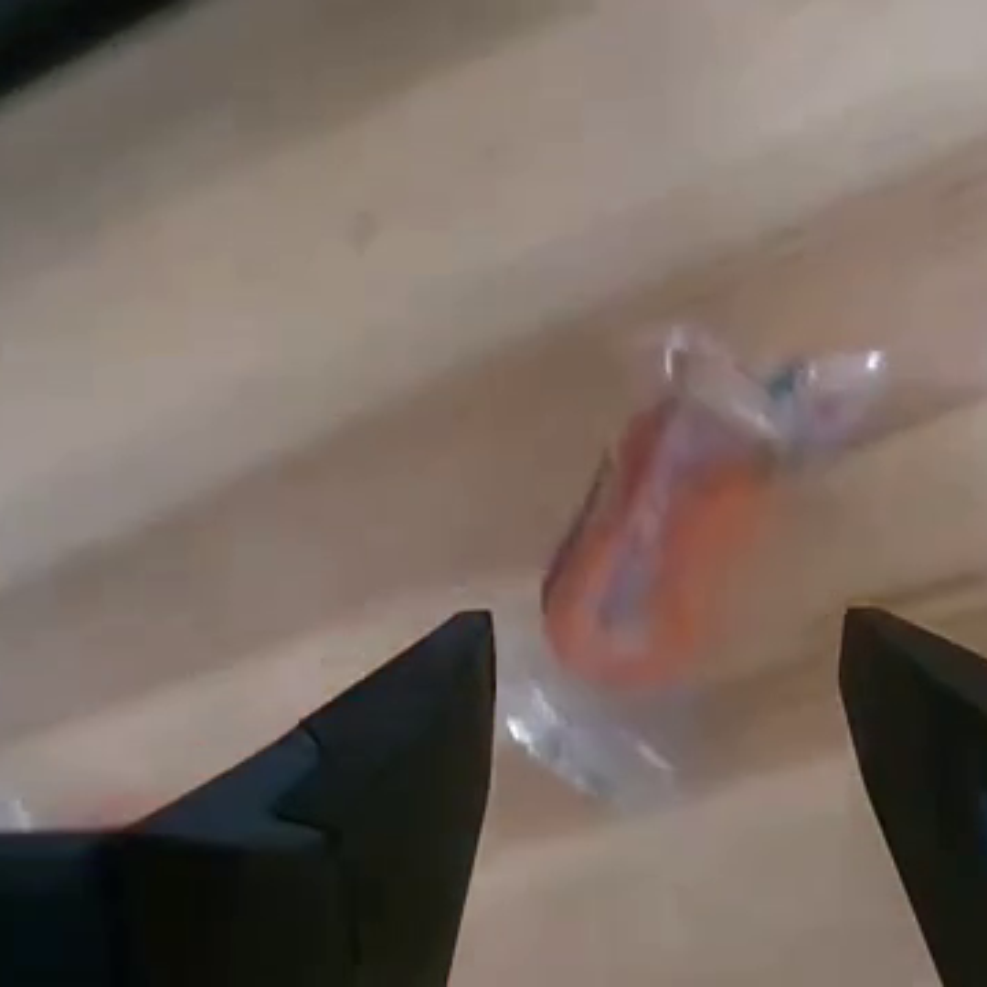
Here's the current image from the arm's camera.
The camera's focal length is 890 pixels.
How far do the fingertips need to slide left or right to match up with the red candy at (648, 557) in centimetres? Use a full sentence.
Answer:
The arm's lateral step to align the jaws with the red candy at (648, 557) is 0.3 centimeters to the left.
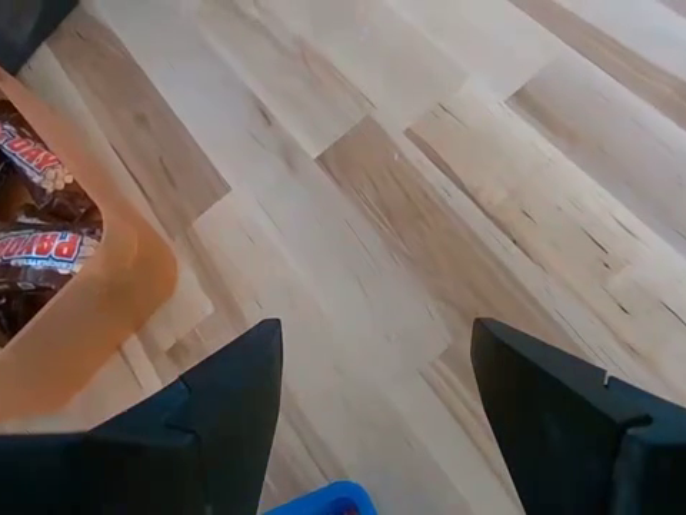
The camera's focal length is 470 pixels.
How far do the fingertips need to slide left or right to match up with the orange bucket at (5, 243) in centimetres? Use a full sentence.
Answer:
The arm's lateral step to align the jaws with the orange bucket at (5, 243) is 17.1 centimeters to the left.
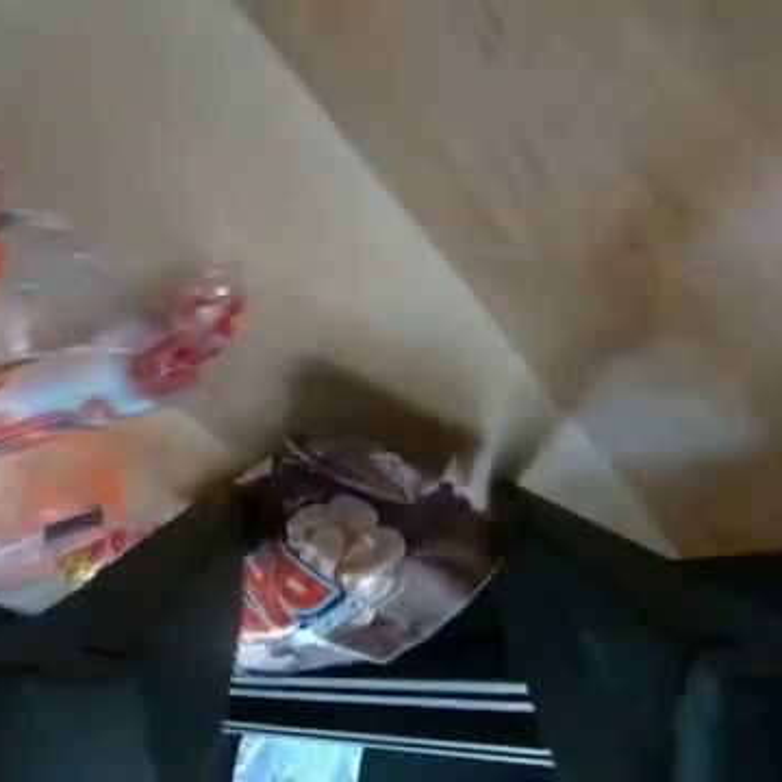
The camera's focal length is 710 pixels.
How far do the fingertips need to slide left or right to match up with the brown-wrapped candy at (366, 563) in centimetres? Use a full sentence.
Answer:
The arm's lateral step to align the jaws with the brown-wrapped candy at (366, 563) is 0.3 centimeters to the left.
